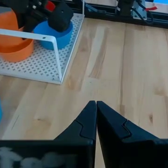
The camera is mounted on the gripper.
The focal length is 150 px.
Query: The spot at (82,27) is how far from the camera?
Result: ~540 millimeters
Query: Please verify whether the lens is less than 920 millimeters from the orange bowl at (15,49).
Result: yes
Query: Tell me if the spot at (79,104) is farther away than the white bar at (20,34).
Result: yes
